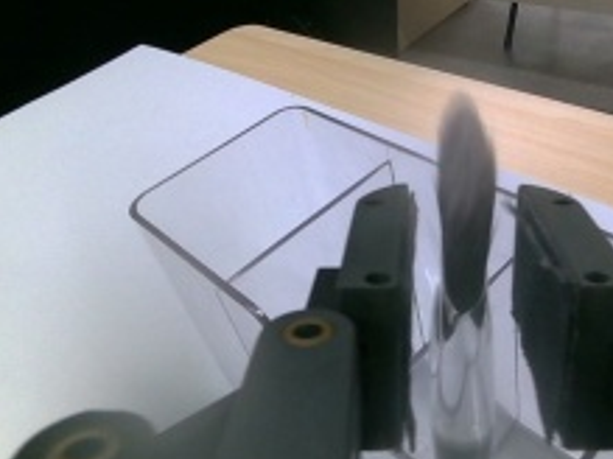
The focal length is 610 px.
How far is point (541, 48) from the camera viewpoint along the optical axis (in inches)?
68.34

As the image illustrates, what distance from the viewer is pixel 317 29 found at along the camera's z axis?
4.020 feet

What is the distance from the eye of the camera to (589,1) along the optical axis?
1.28 meters

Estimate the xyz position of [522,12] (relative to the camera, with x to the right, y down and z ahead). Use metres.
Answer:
(0.719, -0.727, 1.916)

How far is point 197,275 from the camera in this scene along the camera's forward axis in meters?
0.15

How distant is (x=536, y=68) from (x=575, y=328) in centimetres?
178.7

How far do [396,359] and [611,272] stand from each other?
2.8cm

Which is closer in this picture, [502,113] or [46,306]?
[46,306]

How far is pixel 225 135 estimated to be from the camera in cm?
38.5

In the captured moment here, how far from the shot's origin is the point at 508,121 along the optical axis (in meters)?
0.37

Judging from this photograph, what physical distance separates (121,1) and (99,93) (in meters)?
0.54

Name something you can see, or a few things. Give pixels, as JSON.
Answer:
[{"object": "brush", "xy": [466, 214]}]

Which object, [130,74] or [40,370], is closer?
[40,370]

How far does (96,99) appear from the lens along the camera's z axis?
46.8 centimetres

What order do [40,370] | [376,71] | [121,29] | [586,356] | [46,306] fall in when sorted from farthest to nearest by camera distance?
[121,29] > [376,71] > [46,306] > [40,370] > [586,356]

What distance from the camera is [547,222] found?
0.269 ft

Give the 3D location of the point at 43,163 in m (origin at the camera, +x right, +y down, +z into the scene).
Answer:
(-0.161, -0.042, 0.411)

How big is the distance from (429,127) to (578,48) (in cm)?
156.7
